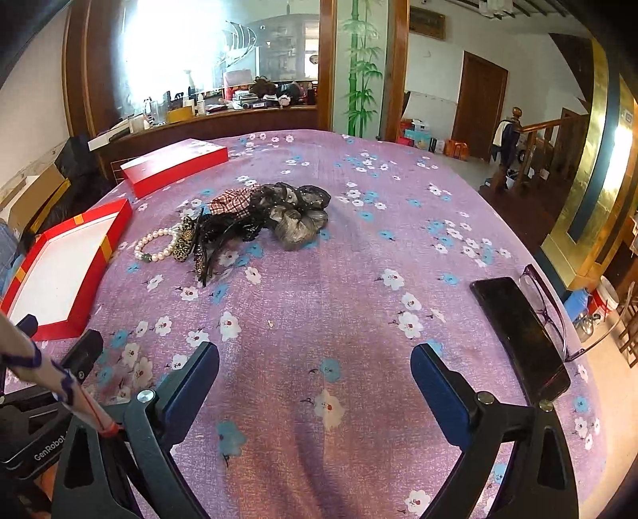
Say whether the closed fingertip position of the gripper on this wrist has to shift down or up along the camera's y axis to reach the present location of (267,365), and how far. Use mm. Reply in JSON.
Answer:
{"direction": "down", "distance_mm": 31}

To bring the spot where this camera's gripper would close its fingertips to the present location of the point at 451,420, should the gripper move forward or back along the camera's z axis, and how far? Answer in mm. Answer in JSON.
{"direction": "back", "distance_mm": 65}

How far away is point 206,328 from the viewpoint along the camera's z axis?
19.5 centimetres

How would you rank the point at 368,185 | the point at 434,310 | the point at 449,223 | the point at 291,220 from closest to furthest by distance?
the point at 434,310 → the point at 291,220 → the point at 449,223 → the point at 368,185

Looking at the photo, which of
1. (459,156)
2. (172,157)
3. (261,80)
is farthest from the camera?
(459,156)

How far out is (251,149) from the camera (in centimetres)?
57.3

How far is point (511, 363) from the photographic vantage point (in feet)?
0.54

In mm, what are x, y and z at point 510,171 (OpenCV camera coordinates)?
(2359, -1259, 2045)

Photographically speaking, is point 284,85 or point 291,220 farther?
point 284,85

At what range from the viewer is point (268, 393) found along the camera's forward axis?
15.7 cm

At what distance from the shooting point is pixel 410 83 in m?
2.94

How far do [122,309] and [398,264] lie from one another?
1.011 feet

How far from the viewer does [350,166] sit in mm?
477

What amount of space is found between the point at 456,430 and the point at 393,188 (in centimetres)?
41.5

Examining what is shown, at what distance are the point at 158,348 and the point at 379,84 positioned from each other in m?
1.06

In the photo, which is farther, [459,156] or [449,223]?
[459,156]

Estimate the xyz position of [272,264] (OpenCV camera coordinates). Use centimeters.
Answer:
(-4.5, -1.2, 25.7)

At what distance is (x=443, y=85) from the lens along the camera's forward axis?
2.80 metres

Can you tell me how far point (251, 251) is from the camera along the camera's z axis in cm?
26.2

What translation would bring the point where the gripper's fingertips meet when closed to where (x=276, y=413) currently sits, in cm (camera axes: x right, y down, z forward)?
(-2.8, 5.7, 1.8)

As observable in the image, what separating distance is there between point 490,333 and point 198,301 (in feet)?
0.94

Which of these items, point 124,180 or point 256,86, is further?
point 256,86

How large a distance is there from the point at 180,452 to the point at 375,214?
0.35 m

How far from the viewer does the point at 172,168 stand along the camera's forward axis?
1.358 ft

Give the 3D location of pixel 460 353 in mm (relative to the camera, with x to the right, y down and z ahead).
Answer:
(127, 68, 178)

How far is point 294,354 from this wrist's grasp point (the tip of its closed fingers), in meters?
0.06

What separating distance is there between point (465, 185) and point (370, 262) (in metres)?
0.41
